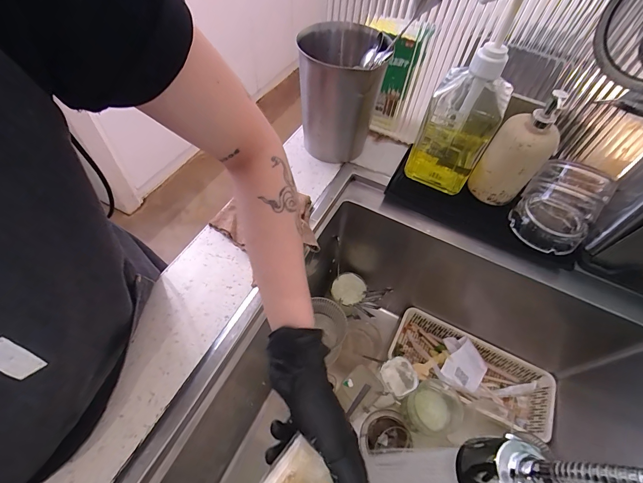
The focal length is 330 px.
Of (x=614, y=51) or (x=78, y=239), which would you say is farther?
(x=614, y=51)

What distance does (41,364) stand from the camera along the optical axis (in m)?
0.225

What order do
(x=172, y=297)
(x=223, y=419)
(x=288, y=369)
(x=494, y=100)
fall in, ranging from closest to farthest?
(x=288, y=369)
(x=172, y=297)
(x=494, y=100)
(x=223, y=419)

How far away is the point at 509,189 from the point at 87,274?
1.799 feet

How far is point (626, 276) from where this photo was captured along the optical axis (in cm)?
45.7

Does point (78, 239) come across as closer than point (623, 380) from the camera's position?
Yes

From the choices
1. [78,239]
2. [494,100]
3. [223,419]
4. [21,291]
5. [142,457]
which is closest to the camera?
[21,291]

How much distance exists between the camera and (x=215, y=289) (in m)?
0.434

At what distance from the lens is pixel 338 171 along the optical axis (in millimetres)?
577

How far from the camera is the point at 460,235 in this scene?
1.744 ft

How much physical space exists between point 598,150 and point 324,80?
43.1 cm

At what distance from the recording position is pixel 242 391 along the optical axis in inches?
24.47

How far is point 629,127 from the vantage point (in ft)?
1.490

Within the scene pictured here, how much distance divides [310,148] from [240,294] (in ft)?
0.972

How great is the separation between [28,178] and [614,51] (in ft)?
2.062

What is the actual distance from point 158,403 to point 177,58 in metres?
0.337

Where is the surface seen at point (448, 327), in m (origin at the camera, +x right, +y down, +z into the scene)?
(0.263, 0.179, 0.674)

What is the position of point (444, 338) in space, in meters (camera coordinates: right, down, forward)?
(0.259, 0.204, 0.688)

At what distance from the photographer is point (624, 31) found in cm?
39.5

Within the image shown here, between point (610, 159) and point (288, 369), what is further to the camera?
point (610, 159)

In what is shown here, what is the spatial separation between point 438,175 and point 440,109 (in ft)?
0.417

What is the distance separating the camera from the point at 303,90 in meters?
0.507

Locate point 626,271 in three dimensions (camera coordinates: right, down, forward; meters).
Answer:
(0.423, 0.042, 0.453)
